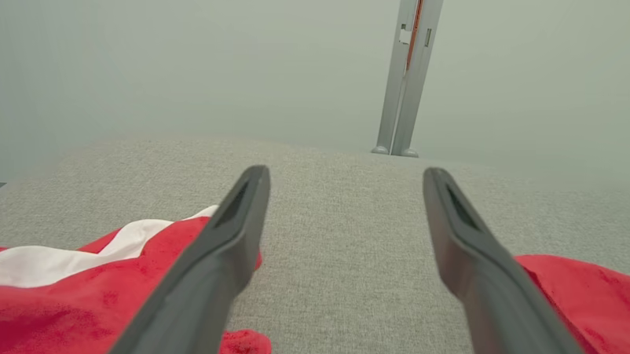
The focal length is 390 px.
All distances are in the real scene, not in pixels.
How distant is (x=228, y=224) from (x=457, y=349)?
0.224m

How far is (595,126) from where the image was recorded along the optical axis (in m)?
0.812

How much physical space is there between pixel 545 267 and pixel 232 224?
238 mm

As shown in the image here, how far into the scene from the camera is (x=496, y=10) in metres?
0.707

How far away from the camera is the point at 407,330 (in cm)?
25.9

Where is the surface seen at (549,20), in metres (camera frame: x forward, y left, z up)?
(0.711, -0.463, 0.311)

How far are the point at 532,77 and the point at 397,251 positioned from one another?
647 mm

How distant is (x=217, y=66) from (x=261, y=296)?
0.614 m

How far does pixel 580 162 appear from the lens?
2.805 feet

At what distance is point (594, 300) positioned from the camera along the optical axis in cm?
23.4

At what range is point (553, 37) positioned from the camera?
28.60 inches

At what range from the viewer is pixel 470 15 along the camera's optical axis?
0.714 metres

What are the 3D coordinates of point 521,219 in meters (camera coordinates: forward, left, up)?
(0.382, -0.211, -0.043)

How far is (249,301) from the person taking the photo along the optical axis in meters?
0.272

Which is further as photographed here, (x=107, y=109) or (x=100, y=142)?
(x=107, y=109)

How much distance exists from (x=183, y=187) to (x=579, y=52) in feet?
2.634

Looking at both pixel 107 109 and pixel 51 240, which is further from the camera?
pixel 107 109

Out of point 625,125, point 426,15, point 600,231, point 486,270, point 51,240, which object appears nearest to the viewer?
point 486,270

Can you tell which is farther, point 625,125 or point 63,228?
point 625,125

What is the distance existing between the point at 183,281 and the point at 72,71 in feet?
2.934

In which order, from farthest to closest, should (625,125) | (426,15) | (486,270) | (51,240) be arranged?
(625,125) → (426,15) → (51,240) → (486,270)

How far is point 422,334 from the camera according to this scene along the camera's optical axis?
0.258 meters

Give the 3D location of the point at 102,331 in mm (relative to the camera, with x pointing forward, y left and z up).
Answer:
(187, 101, -73)
